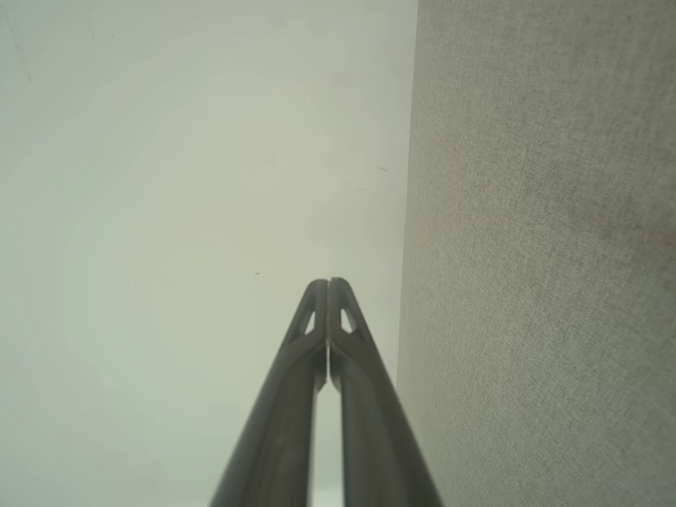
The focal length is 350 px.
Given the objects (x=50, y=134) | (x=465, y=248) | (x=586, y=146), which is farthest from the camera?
(x=50, y=134)

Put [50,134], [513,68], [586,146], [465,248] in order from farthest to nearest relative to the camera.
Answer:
1. [50,134]
2. [465,248]
3. [513,68]
4. [586,146]

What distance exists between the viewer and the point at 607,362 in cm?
13.7

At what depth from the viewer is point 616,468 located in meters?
0.132

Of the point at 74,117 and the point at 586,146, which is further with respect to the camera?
the point at 74,117

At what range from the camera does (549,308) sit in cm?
16.9

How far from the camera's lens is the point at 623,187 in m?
0.128

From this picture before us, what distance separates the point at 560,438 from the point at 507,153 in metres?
0.156

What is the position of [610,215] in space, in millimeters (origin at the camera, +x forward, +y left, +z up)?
(134, -107, 15)

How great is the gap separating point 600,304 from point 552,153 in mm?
73

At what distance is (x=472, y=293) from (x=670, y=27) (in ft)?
0.573

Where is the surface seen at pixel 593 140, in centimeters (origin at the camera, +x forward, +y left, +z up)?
(14.1, -10.4, 4.6)

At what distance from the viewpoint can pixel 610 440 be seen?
0.444 ft

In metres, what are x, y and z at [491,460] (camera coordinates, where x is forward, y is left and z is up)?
(0.226, -0.107, -0.143)

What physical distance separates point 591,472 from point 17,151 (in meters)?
0.630

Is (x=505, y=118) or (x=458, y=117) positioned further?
(x=458, y=117)

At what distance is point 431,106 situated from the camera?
0.335m

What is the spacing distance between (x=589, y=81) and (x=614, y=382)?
0.123m

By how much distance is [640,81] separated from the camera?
120 mm

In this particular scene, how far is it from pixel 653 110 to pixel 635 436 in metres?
0.120

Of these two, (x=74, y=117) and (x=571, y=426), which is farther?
(x=74, y=117)

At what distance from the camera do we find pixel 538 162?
17.4cm

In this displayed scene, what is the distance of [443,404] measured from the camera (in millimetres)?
315
